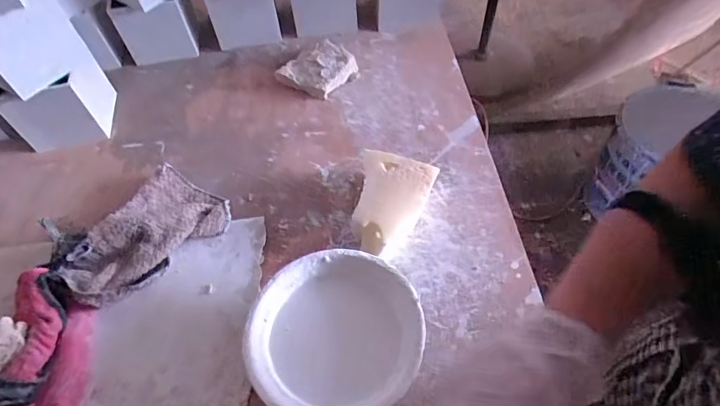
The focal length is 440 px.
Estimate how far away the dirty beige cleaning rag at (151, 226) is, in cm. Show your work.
Opposite edges: (75, 299), (220, 196)
Actual size ≈ 22.3 cm
Size in the image = √((220 - 75)² + (299 - 196)²) = 178 px
Distance from the camera = focal length × actual size / size in the image = 440 × 22.3 / 178 = 55.1 cm
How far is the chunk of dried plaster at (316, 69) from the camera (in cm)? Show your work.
Opposite edges: (284, 84), (342, 45)
Actual size ≈ 11.3 cm
Size in the image = √((342 - 284)² + (84 - 45)²) = 70 px
Distance from the camera = focal length × actual size / size in the image = 440 × 11.3 / 70 = 71.0 cm
